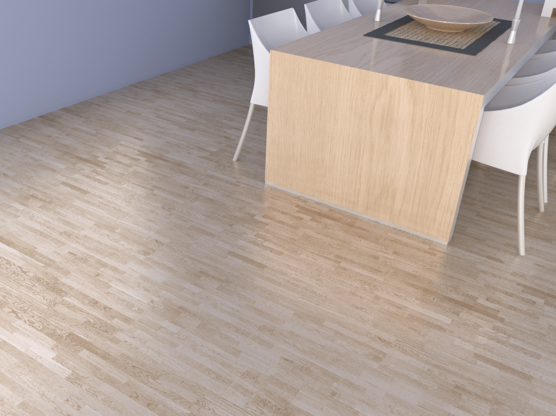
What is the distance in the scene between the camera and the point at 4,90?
342 cm

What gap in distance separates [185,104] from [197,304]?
2197 millimetres

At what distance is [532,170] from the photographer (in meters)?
3.33

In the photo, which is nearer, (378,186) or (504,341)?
(504,341)

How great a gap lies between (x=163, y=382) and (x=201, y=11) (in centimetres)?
371

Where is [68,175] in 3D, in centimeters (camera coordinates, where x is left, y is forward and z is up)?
(112, 300, 17)

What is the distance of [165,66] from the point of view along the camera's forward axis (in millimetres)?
4585

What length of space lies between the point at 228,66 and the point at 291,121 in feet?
7.50

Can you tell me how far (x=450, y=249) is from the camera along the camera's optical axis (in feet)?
8.41

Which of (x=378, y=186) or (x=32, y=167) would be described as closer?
(x=378, y=186)

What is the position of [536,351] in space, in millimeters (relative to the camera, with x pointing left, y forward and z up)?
(-929, 2023, -517)

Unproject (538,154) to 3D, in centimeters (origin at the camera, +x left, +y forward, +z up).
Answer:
(-128, 278, 26)

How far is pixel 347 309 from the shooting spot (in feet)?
7.12

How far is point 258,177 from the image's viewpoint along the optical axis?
3088 millimetres

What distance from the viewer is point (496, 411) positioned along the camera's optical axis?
5.84 ft

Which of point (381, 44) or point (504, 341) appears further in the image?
point (381, 44)

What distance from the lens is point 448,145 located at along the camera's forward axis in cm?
239

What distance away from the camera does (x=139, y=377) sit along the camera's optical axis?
6.00 feet

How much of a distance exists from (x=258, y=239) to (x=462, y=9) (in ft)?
6.41

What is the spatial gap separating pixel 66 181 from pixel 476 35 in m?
2.35

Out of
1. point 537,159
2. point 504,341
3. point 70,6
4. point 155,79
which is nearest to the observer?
point 504,341

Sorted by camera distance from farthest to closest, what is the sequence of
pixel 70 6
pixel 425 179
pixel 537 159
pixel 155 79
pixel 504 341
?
pixel 155 79 > pixel 70 6 > pixel 537 159 > pixel 425 179 > pixel 504 341

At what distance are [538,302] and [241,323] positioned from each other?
1.20 m
